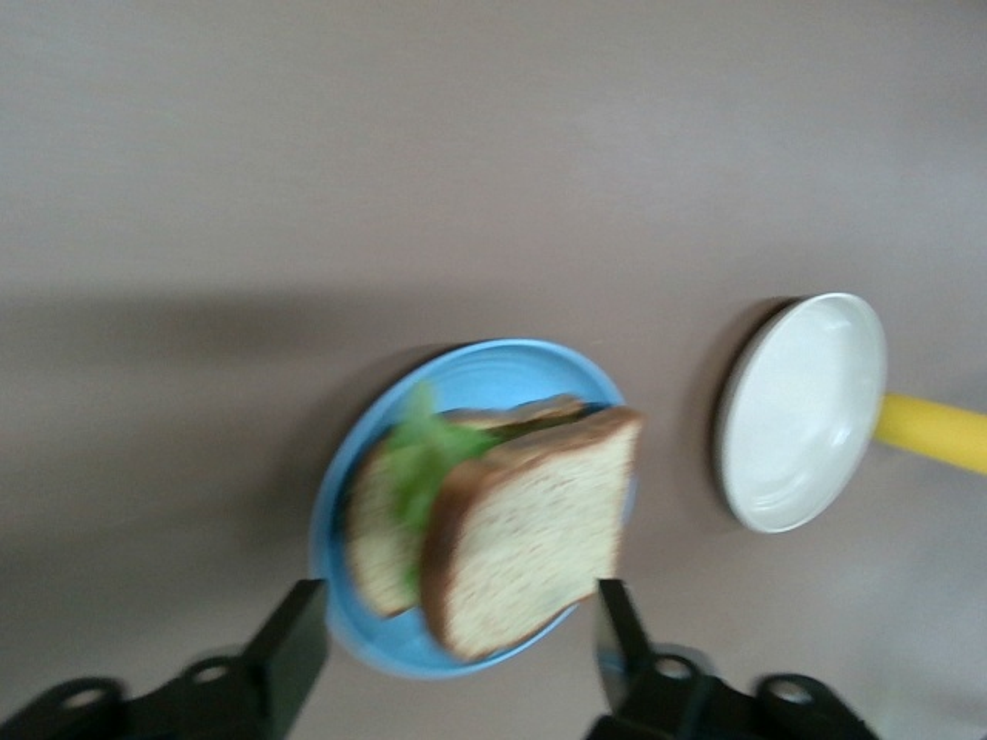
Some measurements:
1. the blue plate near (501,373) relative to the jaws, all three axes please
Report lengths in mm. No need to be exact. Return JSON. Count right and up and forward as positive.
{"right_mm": 12, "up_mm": 48, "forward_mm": 181}
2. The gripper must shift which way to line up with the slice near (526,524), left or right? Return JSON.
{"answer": "right"}
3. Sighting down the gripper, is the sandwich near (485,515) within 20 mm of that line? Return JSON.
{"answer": true}
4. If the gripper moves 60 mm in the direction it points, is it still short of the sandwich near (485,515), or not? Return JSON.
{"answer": true}
